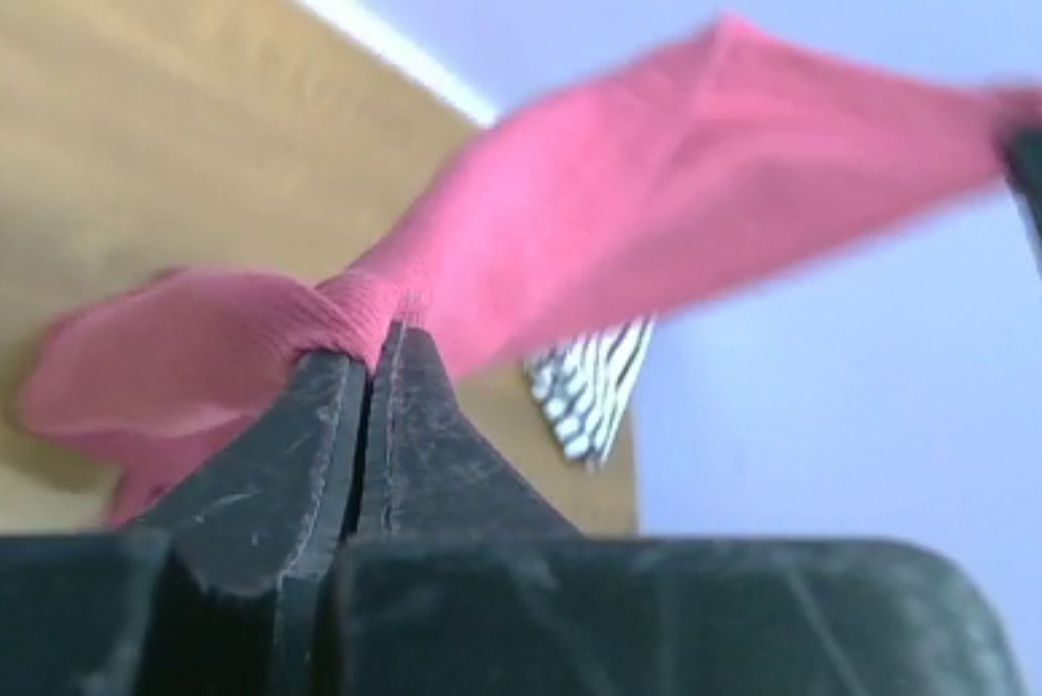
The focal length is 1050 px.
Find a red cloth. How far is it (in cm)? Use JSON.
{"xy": [726, 159], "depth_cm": 36.1}
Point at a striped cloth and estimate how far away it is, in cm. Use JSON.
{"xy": [584, 377], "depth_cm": 83.5}
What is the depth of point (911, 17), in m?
0.772
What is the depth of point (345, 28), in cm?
75.9
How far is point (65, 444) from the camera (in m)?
0.494
